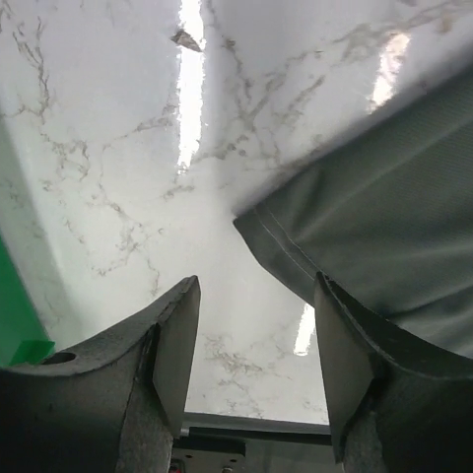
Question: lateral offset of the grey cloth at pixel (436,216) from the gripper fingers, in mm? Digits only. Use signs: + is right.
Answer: 89

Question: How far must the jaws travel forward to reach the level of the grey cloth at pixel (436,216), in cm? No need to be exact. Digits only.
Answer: 5

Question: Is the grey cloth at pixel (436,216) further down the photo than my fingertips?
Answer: no

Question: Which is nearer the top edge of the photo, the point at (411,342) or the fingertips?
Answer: the fingertips

